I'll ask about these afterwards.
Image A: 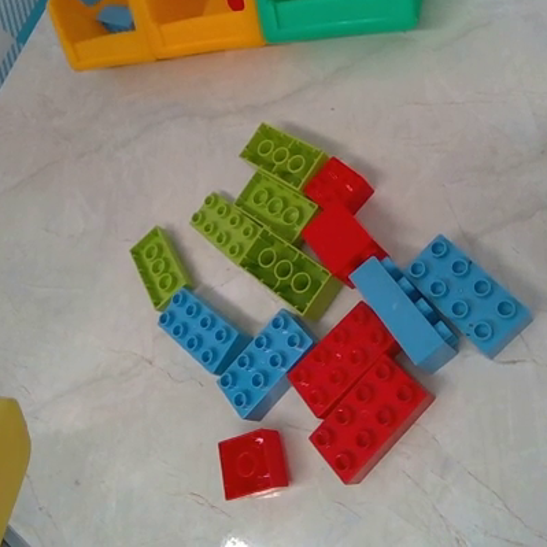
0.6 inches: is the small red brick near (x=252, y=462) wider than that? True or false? True
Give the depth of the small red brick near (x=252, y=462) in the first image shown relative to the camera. The small red brick near (x=252, y=462) in the first image shown lies at roughly 11.9 inches from the camera.
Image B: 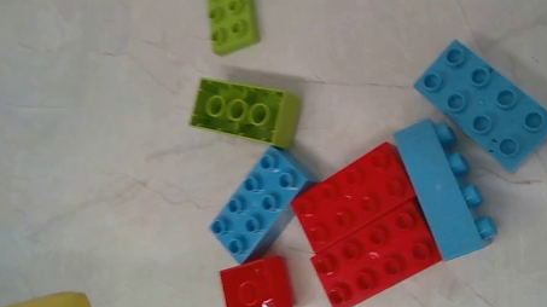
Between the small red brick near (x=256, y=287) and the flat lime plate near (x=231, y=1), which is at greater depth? Between the small red brick near (x=256, y=287) and the flat lime plate near (x=231, y=1), the one lying at greater depth is the flat lime plate.
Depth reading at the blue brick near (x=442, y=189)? The blue brick near (x=442, y=189) lies at roughly 8.5 inches from the camera.
